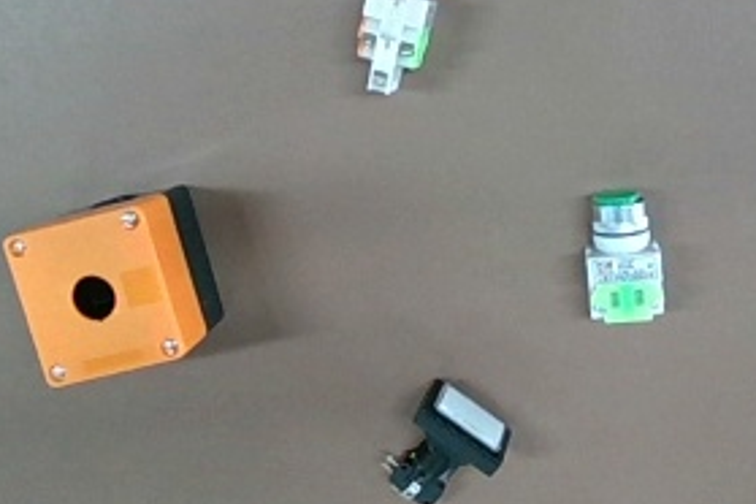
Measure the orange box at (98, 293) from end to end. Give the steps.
Actual size ~ 9.0 cm
Edge pixels: (26, 315), (210, 260)
Apparent size = sqrt((210 - 26)**2 + (315 - 260)**2) = 192 px
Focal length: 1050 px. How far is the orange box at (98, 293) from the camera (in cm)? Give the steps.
Distance = focal length * actual size / apparent size = 1050 * 9.0 / 192 = 49.2 cm
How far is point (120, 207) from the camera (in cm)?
49.2
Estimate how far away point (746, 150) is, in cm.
54.2
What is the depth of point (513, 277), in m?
0.555
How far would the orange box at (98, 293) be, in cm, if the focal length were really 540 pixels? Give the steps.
Distance = focal length * actual size / apparent size = 540 * 9.0 / 192 = 25.3 cm
